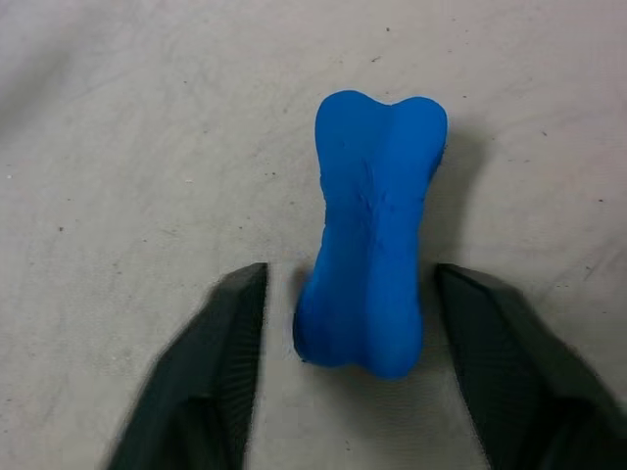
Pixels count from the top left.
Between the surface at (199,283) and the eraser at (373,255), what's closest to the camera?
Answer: The eraser at (373,255) is closer to the camera.
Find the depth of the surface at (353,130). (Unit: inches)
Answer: About 4.1 in from the camera.
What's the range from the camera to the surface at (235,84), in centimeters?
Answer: Looks like 14.5 cm.
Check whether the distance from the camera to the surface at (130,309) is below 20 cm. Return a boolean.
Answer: True
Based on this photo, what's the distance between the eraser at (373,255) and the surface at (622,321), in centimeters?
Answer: Roughly 6.2 cm.
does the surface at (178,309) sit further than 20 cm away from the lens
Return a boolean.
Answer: False
